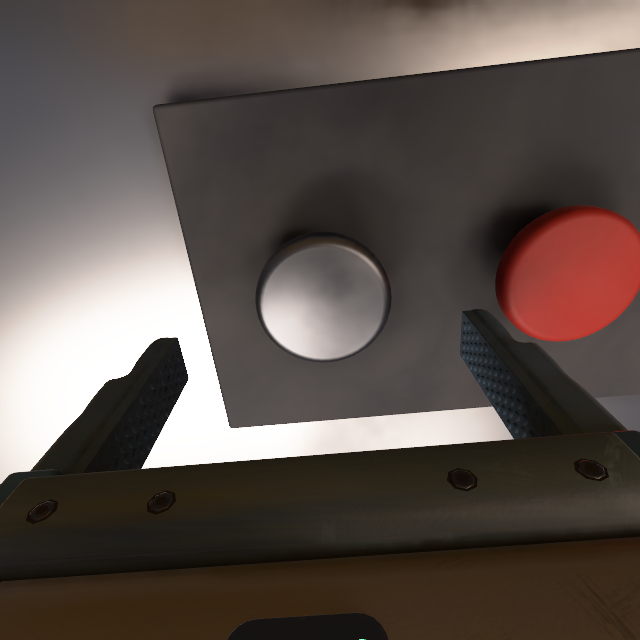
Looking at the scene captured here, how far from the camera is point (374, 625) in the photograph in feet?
0.156

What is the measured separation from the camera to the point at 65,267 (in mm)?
202

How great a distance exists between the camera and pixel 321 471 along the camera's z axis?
2.82 inches

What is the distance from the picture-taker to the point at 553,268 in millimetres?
158

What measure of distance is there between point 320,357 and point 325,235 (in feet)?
0.170

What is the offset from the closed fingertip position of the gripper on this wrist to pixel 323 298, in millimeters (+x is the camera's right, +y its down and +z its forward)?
(1, -19, -1)

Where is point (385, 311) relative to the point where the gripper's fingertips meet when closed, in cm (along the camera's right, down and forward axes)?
(2.6, -1.4, 0.2)

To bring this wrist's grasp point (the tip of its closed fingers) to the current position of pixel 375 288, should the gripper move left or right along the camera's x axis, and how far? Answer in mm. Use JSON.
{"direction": "right", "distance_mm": 22}

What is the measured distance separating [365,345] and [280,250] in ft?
0.174

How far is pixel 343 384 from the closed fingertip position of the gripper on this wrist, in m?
0.056

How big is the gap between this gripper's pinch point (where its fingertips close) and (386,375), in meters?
0.061

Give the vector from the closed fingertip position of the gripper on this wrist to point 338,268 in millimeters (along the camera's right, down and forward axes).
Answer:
(7, -30, -6)

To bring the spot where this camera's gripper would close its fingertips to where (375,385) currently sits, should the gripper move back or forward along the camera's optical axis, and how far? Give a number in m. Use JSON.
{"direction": "forward", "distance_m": 0.050}

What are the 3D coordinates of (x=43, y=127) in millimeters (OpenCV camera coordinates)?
(-119, -83, 176)

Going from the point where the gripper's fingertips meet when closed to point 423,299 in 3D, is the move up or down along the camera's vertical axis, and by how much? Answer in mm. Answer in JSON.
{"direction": "up", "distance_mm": 20}

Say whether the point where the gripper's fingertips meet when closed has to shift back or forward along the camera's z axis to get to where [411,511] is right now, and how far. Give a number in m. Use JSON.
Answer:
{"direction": "back", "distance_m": 0.101}

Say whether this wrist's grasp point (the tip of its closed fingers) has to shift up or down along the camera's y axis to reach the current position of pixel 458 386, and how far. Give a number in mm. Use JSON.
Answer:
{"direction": "down", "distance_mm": 25}

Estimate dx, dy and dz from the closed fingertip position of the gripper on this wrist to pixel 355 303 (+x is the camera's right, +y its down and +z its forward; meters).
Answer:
(0.014, -0.017, 0.000)

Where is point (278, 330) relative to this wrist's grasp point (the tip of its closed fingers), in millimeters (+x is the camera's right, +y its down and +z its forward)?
(-17, -6, 5)

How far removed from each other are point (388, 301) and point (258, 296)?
0.052 metres
